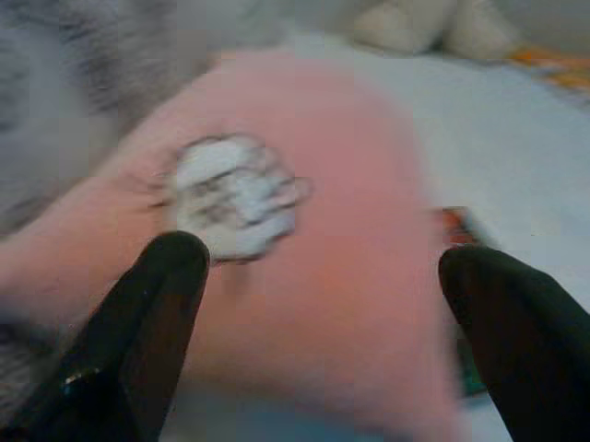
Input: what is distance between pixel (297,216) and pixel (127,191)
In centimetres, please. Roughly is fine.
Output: about 9 centimetres
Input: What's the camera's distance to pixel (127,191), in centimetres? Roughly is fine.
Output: about 19 centimetres
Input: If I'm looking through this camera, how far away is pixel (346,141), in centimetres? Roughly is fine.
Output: about 25 centimetres
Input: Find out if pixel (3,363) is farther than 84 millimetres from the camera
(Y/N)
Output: Y
